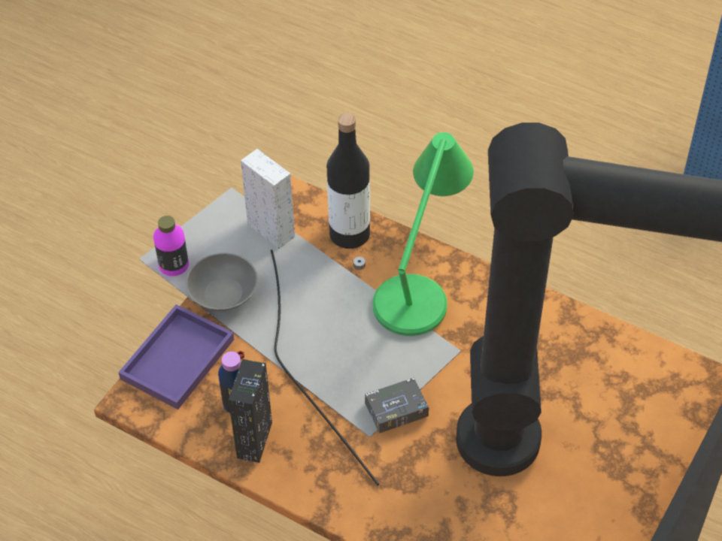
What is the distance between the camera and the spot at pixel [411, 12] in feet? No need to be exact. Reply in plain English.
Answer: The range from the camera to the spot at pixel [411, 12] is 14 ft.
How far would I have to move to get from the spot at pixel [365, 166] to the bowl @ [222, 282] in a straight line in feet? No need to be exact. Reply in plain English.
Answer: Straight-line distance, the spot at pixel [365, 166] to the bowl @ [222, 282]: 1 ft.
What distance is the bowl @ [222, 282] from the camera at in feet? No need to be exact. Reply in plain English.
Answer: The bowl @ [222, 282] lies at roughly 9 ft from the camera.
